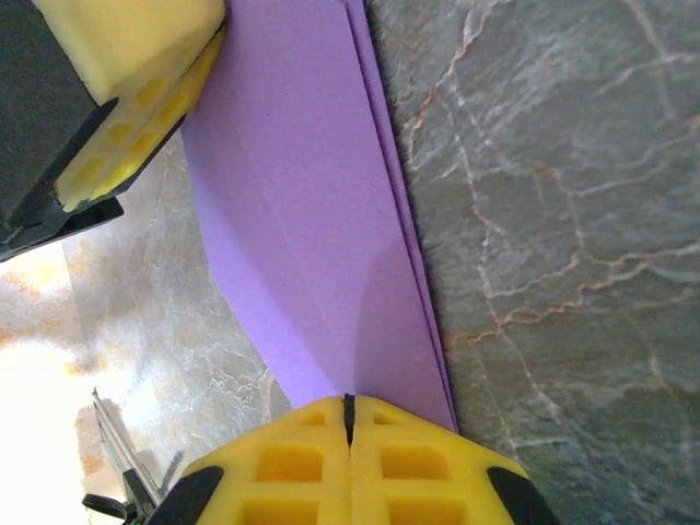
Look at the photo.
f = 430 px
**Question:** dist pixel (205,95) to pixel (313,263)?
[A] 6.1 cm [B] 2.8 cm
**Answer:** A

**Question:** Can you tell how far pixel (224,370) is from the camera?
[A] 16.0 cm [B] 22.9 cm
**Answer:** A

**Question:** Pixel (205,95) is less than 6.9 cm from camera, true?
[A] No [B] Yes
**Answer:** A

